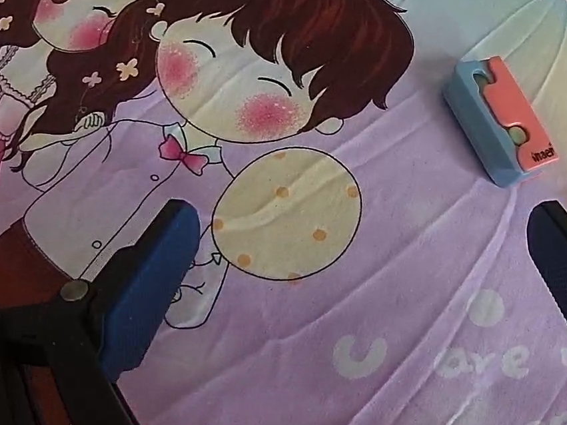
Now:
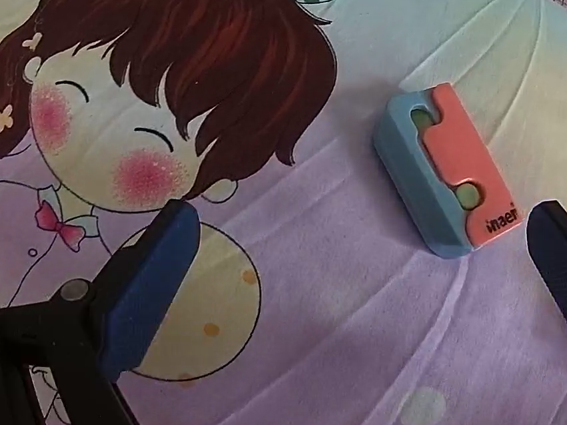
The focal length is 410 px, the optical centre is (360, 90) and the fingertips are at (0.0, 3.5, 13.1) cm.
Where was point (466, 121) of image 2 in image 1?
[513, 84]
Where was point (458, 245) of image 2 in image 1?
[512, 169]
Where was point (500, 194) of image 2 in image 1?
[540, 136]
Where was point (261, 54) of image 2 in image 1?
[355, 29]
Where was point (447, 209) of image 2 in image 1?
[503, 142]
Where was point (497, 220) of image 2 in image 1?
[540, 153]
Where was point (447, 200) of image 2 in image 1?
[503, 137]
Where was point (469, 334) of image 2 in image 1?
[520, 247]
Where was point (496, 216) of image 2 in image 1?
[538, 151]
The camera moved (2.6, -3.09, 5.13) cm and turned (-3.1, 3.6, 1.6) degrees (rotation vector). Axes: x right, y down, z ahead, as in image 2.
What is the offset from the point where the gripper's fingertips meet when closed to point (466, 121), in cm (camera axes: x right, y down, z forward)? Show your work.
Same point in image 1: (513, 84)
Lens distortion: small
With the camera's turn undone = (513, 84) rotated by (3.1, -3.6, -1.6) degrees = (484, 58)
Shift in y = 58 − 121 = -63 px
Pixels from centre = 58 − 90 = -32 px
Depth = (focal length × move down − pixels from centre × move ahead) ÷ shift = (410 × (-3.09) − (-32) × 5.13) ÷ (-63) = (-1266.9 − (-164.16)) ÷ (-63) = -1102.74 ÷ (-63) = 17.5 cm
Right of the camera = (x − centre x) × depth ÷ focal length = (466 − 360) × 17.5 ÷ 410 = 4.5 cm
Down from the camera = (y − centre y) × depth ÷ focal length = (121 − 90) × 17.5 ÷ 410 = 1.3 cm
From the fingertips = (right, down, depth) − fingertips = (4.5, 1.3, 17.5) − (0.0, 3.5, 13.1) = (4.5, -2.2, 4.4) cm
Would closing now pinch that exact spot? no
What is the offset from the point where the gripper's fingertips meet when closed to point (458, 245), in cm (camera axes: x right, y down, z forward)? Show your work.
Same point in image 1: (512, 169)
Lens distortion: significant, but it mostly cancels in the depth
With the camera's turn undone = (512, 169) rotated by (3.1, -3.6, -1.6) degrees = (484, 141)
Shift in y = 141 − 245 = -104 px
Pixels from centre = 141 − 90 = 51 px
Depth = (focal length × move down − pixels from centre × move ahead) ÷ shift = (410 × (-3.09) − 51 × 5.13) ÷ (-104) = (-1266.9 − 261.63) ÷ (-104) = -1528.53 ÷ (-104) = 14.7 cm
Right of the camera ≈ 3.8 cm
Down from the camera ≈ 6.0 cm
From the fingertips = (right, down, depth) − fingertips = (3.8, 6.0, 14.7) − (0.0, 3.5, 13.1) = (3.8, 2.5, 1.6) cm
Would closing now pinch that exact spot? no
